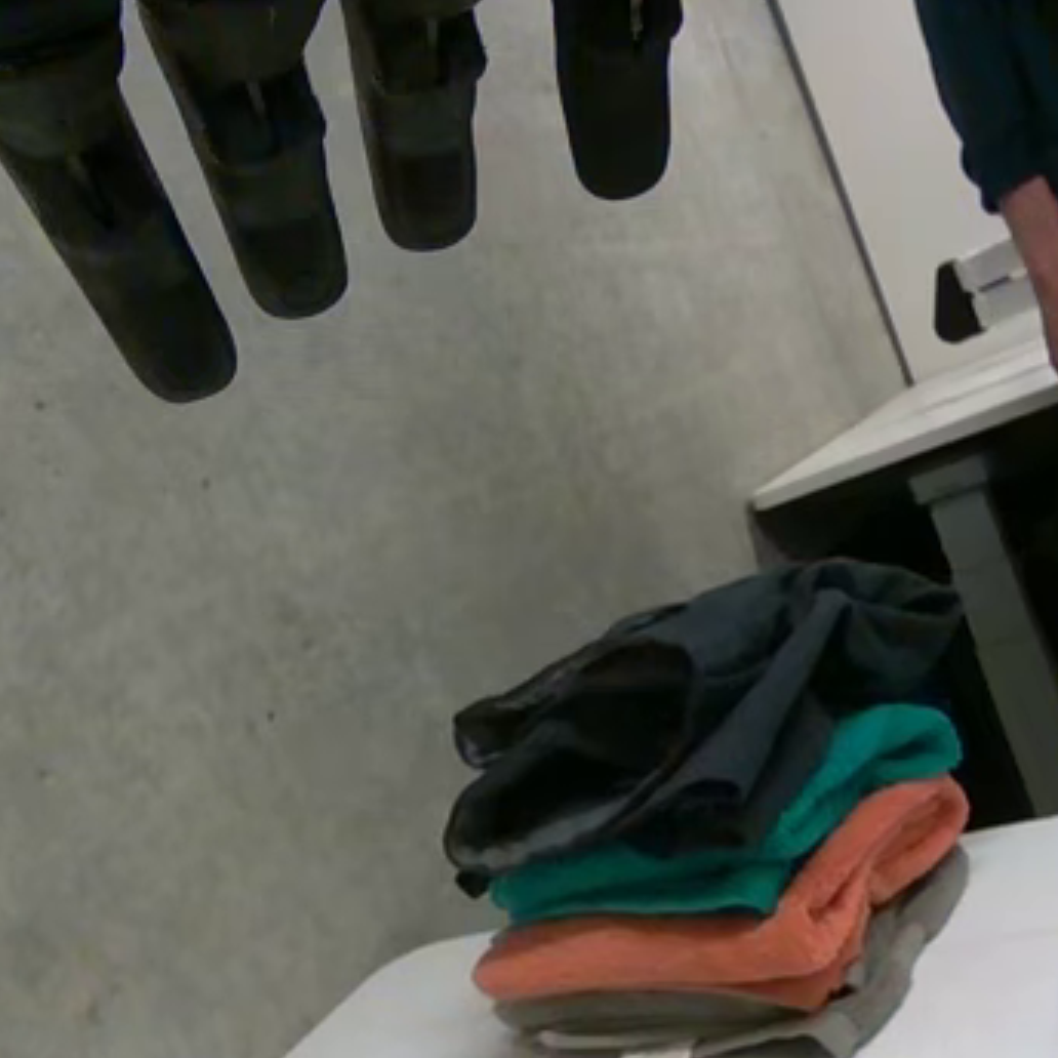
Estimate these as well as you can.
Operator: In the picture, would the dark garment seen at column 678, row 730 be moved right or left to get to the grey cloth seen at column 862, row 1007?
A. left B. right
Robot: B
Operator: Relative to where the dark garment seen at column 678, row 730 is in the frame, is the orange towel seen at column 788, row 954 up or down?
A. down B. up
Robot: A
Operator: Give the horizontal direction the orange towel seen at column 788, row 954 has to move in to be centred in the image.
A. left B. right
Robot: A
